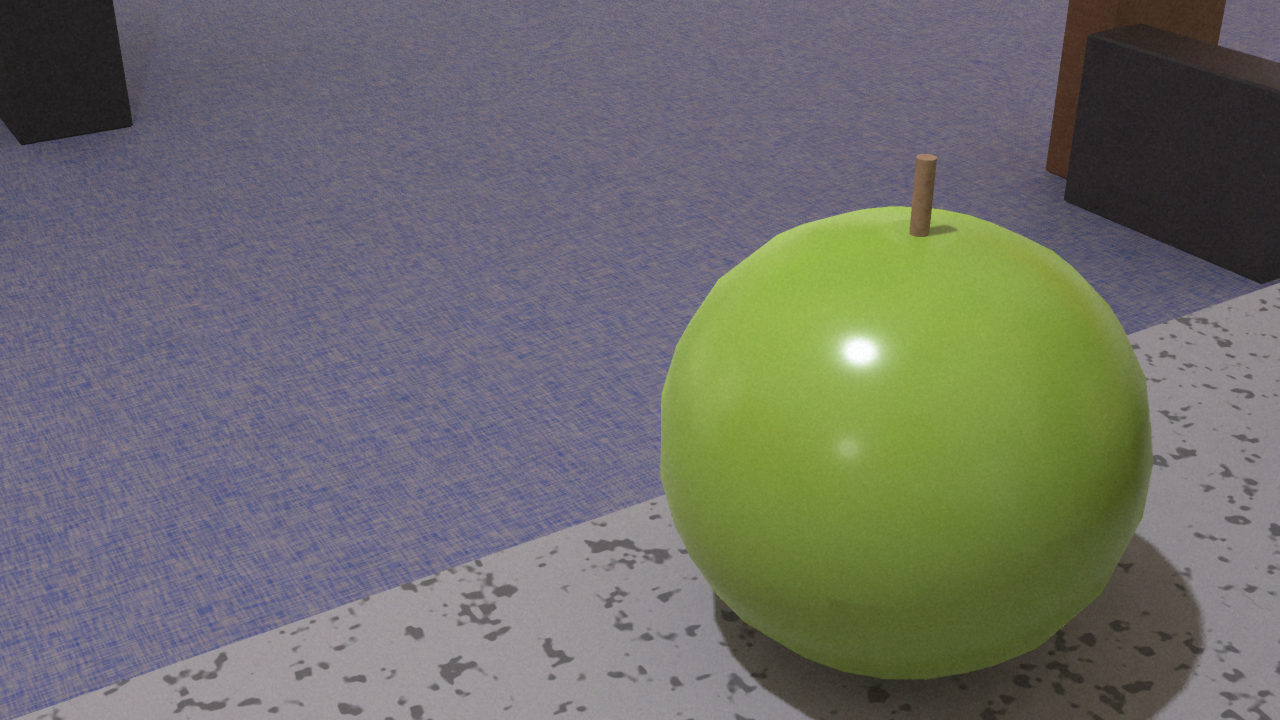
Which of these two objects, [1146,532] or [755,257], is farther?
[1146,532]

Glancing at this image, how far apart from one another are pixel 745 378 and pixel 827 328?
1.2 centimetres

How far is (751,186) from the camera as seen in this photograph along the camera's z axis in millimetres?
2376

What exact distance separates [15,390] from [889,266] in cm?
177.0

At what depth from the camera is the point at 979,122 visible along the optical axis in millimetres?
2662

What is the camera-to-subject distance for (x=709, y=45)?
10.164 feet

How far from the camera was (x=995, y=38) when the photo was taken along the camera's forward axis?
10.347 feet

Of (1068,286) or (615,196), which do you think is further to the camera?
(615,196)

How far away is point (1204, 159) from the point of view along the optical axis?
207.7 centimetres

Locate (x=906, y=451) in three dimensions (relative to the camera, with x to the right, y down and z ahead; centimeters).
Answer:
(3.0, 1.0, 16.9)

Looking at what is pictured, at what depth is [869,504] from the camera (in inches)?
6.72

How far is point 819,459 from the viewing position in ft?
0.565

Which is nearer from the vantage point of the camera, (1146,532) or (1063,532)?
(1063,532)

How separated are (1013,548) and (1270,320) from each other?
159mm

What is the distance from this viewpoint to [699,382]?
186 millimetres

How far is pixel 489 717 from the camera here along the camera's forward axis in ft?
0.643

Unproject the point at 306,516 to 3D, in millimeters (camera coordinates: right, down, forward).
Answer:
(-346, 162, 1534)

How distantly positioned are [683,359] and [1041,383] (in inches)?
1.81

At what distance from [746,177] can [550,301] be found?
55.6 cm

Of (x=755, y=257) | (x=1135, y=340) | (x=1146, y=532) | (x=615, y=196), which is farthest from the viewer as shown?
(x=615, y=196)

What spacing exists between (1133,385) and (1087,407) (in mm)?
12

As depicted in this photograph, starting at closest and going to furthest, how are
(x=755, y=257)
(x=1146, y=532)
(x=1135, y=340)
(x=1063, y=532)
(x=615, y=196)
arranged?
(x=1063, y=532), (x=755, y=257), (x=1146, y=532), (x=1135, y=340), (x=615, y=196)

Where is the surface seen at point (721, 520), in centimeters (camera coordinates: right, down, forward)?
(1.0, 2.0, 18.3)
